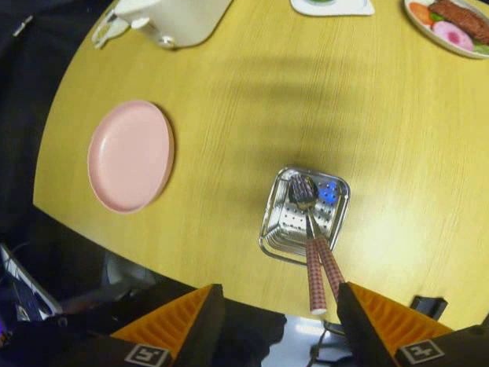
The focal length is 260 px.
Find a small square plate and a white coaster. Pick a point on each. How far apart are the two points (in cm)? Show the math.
Small square plate: pixel (284, 224), depth ~ 32.1 cm
White coaster: pixel (354, 4), depth ~ 31.8 cm
Difference across the image ~ 44.1 cm
Depth difference = 32.1 - 31.8 = 0.3 cm
Distance = sqrt(difference across the image**2 + depth difference**2) = sqrt(44.1**2 + 0.3**2) = 44.1 cm
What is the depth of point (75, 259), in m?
1.085
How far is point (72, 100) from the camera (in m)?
0.450
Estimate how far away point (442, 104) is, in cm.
30.0
